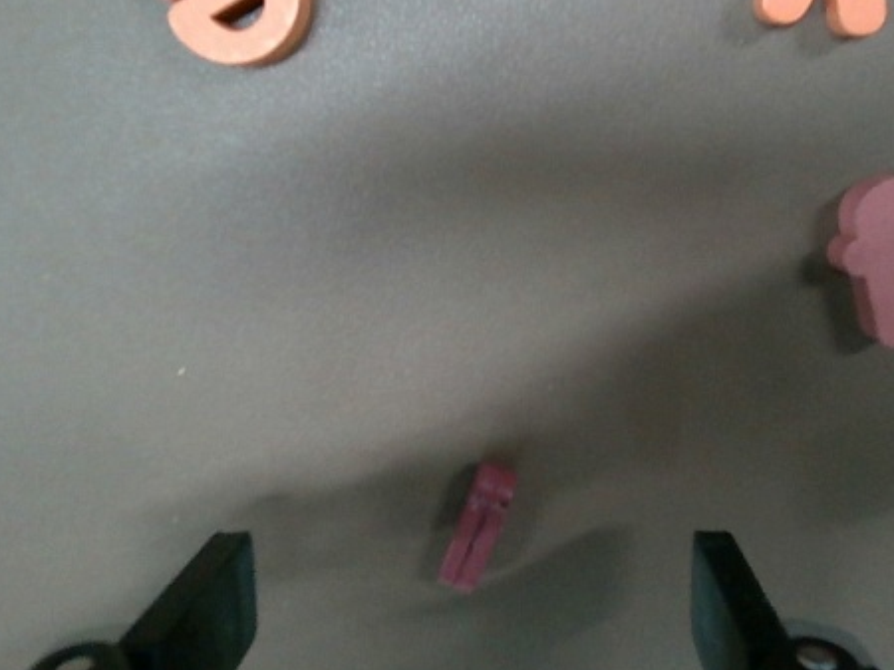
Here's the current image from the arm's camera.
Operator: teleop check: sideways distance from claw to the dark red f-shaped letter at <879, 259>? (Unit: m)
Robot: 0.078 m right
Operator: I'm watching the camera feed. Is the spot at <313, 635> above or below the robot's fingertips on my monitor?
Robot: below
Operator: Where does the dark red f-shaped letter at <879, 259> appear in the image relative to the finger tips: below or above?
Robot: above
